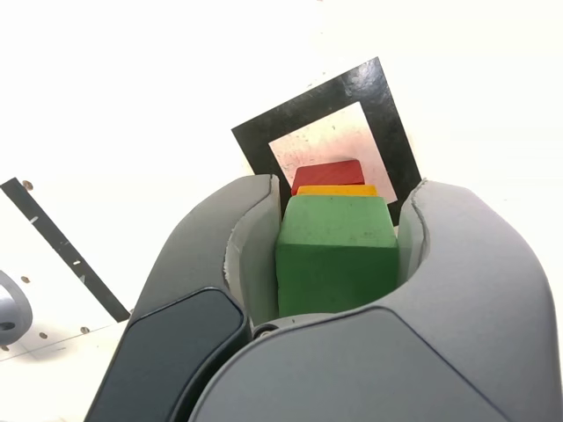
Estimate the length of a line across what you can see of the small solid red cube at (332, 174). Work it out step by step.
Real size ≈ 4.0 cm
Edge pixels: (294, 181), (360, 170)
Size in pixels = √((360 - 294)² + (181 - 170)²) = 67 px
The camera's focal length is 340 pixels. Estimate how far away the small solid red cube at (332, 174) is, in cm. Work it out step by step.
Depth = focal length × real size / size in pixels = 340 × 4.0 / 67 = 20.3 cm
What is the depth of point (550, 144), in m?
0.200
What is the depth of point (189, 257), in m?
0.083
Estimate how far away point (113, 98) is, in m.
0.223
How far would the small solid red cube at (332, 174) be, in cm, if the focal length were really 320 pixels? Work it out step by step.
Depth = focal length × real size / size in pixels = 320 × 4.0 / 67 = 19.1 cm
